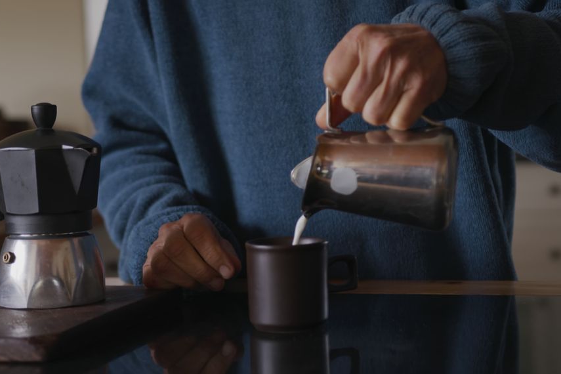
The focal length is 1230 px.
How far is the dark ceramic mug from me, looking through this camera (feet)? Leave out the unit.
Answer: 3.6
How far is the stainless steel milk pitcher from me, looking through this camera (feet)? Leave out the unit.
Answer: 3.4
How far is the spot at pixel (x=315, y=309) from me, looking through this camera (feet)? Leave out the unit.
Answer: 3.6
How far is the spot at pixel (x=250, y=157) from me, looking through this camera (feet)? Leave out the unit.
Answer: 4.7
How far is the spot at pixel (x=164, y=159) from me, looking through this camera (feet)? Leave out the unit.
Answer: 4.9
